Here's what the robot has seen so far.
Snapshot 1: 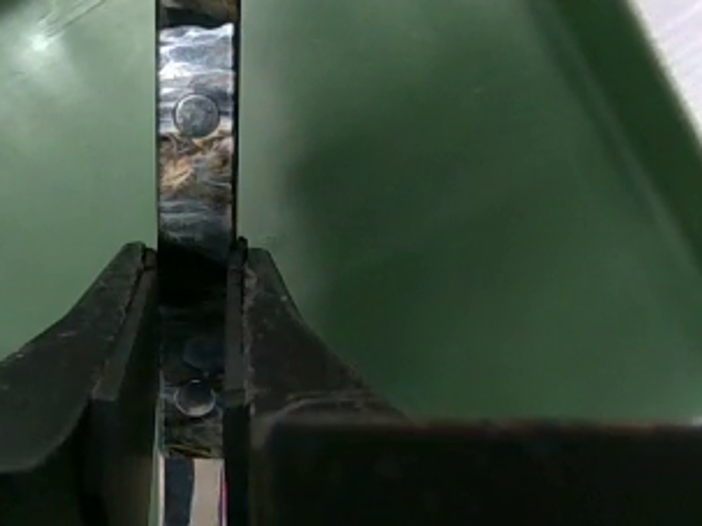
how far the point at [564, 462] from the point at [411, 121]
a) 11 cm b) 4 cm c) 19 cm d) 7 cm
c) 19 cm

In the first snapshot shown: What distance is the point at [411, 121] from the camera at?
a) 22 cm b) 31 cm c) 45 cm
a) 22 cm

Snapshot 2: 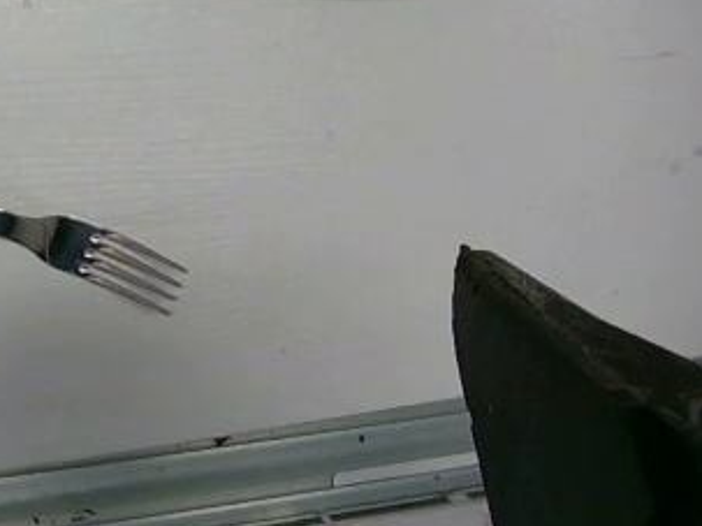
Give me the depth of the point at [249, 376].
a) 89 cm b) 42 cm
b) 42 cm

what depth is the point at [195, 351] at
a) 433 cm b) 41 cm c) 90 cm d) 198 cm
b) 41 cm

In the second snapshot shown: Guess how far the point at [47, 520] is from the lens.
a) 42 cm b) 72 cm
a) 42 cm

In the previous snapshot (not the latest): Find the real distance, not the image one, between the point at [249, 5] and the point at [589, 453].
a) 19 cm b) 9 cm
a) 19 cm

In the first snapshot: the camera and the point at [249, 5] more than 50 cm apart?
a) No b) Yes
a) No

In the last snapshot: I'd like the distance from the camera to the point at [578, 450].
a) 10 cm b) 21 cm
a) 10 cm

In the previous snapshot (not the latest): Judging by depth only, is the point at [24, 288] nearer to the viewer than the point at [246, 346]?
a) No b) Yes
a) No

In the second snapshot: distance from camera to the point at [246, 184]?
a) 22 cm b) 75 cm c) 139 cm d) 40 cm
d) 40 cm

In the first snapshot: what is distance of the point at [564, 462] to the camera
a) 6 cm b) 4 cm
b) 4 cm

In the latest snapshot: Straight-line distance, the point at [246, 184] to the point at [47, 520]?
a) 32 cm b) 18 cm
b) 18 cm

